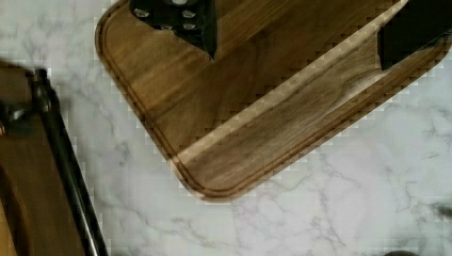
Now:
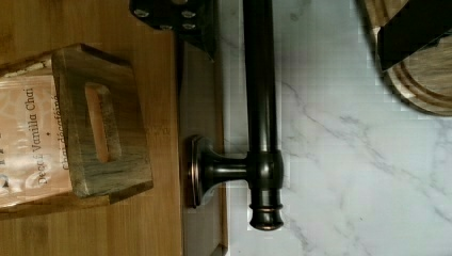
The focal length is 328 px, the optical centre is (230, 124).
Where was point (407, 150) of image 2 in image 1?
[219, 229]
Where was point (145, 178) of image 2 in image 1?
out of view
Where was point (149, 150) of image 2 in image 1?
out of view
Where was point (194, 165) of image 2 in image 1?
out of view
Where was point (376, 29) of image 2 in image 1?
[168, 161]
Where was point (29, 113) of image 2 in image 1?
out of view
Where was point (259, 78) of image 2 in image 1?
[85, 233]
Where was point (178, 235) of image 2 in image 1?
out of view
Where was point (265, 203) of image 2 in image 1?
out of view
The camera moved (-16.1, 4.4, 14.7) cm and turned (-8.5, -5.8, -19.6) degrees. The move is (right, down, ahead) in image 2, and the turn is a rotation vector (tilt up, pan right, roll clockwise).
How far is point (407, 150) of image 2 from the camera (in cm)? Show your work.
Match in image 1: (219, 229)
Lens distortion: small
Corrected for the turn = (219, 229) rotated by (8.5, 5.8, 19.6) degrees = (226, 174)
Parallax in x = 226 - 407 = -181 px
Pixels from centre = 226 - 230 = -4 px
Depth = (focal length · move right - pixels from centre · move ahead) / parallax = (328 · (-16.1) - (-4) · 14.7) / (-181) = (-5280.8 - (-58.8)) / (-181) = -5222 / (-181) = 28.9 cm
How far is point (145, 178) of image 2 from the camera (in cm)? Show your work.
Match in image 1: out of view, so can't triangulate
Depth by eye ≈ 19.3 cm
